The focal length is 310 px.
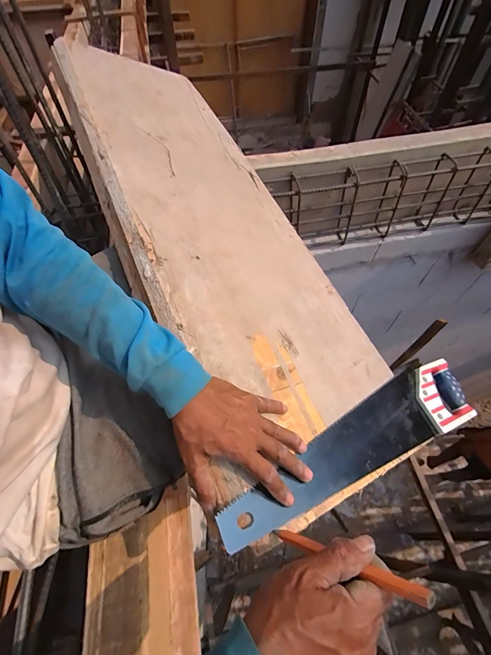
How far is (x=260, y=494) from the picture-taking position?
0.34m

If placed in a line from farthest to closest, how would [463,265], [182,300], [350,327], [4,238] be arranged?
[463,265] > [350,327] > [182,300] > [4,238]

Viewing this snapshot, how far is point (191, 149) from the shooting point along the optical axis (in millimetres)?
724

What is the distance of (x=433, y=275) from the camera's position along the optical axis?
1.37m

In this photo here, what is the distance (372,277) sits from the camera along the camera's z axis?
127.1 cm

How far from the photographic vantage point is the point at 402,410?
503mm

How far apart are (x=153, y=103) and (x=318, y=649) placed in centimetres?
102.0

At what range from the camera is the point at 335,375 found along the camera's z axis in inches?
19.39

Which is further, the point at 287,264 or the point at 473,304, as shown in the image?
the point at 473,304

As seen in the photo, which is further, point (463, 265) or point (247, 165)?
point (463, 265)

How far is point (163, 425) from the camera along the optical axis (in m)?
0.41

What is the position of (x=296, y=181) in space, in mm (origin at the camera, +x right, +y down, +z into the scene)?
(146, -421, 906)

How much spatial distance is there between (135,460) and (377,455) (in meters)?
0.32

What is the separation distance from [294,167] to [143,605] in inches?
39.02

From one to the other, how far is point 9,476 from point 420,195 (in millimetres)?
1268

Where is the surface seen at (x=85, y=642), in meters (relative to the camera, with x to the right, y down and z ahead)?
(-0.189, 0.373, 0.372)

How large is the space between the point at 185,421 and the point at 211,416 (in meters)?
0.03

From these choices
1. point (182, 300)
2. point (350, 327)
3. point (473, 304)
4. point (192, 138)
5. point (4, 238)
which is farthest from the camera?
point (473, 304)

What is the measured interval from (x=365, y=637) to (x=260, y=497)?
14.3cm

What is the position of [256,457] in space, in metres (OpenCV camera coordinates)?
(0.011, 0.136, 0.330)

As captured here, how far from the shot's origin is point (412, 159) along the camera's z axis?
0.98 meters

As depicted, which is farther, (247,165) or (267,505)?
(247,165)

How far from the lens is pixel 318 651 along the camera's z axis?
0.20m
